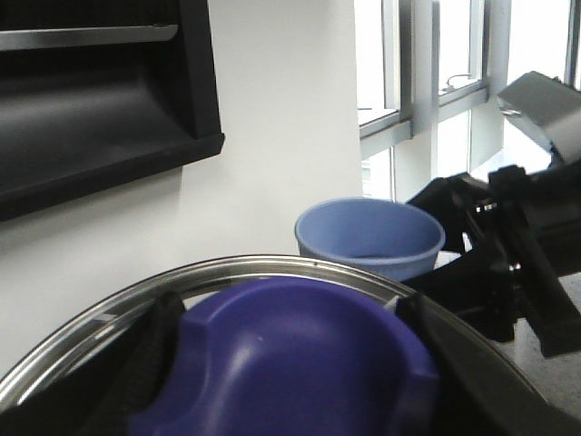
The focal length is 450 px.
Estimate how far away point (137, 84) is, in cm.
43.4
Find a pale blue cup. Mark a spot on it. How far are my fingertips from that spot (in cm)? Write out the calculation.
Where the fingertips would meet: pixel (289, 327), depth ≈ 11.6 cm
Pale blue cup: pixel (368, 238), depth ≈ 30.8 cm
Ahead = object depth - fingertip depth = 30.8 - 11.6 = 19.2 cm
Right of the fingertips ≈ 5.3 cm
Down from the fingertips ≈ -0.7 cm
Total distance = √(ahead² + right² + down²) = √(19.2² + 5.3² + (-0.7)²) = 19.9 cm
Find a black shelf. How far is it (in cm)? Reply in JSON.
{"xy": [101, 119], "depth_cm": 40.3}
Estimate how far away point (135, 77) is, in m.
0.43
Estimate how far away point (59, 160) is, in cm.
37.1
